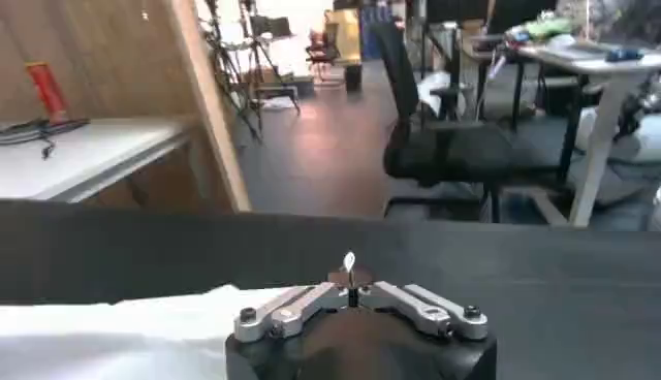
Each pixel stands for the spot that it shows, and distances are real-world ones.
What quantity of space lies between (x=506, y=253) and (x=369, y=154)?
2.60m

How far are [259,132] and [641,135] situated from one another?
3.22 metres

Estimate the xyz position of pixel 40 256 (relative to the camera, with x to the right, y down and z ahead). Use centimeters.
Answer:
(-39.2, 8.3, 44.6)

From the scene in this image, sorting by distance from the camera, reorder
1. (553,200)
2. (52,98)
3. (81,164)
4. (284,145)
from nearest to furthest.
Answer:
(81,164) → (52,98) → (553,200) → (284,145)

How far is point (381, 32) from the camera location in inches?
51.94

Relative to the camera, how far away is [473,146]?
1.35 meters

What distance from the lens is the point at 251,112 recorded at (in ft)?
14.00

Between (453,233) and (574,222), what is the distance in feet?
4.60

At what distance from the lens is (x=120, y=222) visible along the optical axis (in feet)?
1.66

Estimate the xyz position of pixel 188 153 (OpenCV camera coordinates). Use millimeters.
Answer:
(-478, -136, 1110)

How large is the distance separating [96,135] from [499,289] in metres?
1.16

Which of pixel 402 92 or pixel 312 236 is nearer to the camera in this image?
pixel 312 236

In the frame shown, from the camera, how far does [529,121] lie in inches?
119.73

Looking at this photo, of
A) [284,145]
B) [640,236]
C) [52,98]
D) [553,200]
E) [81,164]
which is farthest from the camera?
[284,145]

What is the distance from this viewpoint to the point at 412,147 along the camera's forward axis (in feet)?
4.41

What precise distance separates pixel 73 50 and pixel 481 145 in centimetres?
163.5

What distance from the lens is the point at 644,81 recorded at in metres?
1.40

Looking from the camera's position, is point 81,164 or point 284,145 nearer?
point 81,164

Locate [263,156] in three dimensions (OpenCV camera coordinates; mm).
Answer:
(-639, -352, 3121)

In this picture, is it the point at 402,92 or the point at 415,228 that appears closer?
the point at 415,228

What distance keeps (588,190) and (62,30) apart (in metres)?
2.14

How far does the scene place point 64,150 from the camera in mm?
917

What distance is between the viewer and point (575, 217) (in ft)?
4.72
